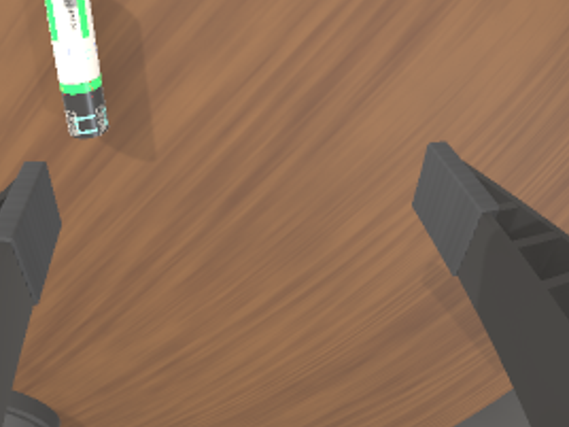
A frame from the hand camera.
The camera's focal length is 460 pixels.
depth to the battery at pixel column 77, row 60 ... 16.1 cm
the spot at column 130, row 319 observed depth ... 28.4 cm
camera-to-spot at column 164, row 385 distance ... 33.8 cm
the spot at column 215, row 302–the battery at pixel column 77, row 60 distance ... 17.3 cm
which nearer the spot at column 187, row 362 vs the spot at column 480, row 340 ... The spot at column 187, row 362
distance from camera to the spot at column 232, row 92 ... 20.1 cm
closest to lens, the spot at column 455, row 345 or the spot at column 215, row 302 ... The spot at column 215, row 302
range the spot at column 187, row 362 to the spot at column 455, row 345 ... 22.0 cm
